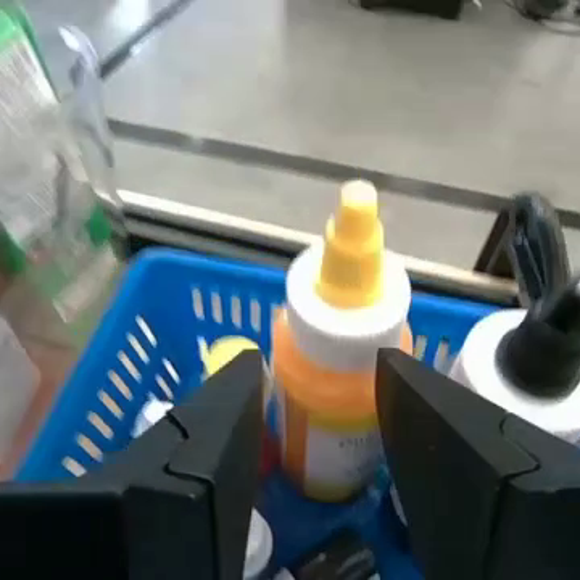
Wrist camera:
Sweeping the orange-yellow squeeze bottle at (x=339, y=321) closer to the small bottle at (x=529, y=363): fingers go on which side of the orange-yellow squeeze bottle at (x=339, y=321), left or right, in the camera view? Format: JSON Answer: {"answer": "left"}
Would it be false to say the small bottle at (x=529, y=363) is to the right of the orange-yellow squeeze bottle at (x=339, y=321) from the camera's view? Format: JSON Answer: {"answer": "no"}
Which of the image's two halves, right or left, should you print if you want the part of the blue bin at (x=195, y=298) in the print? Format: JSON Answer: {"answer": "left"}
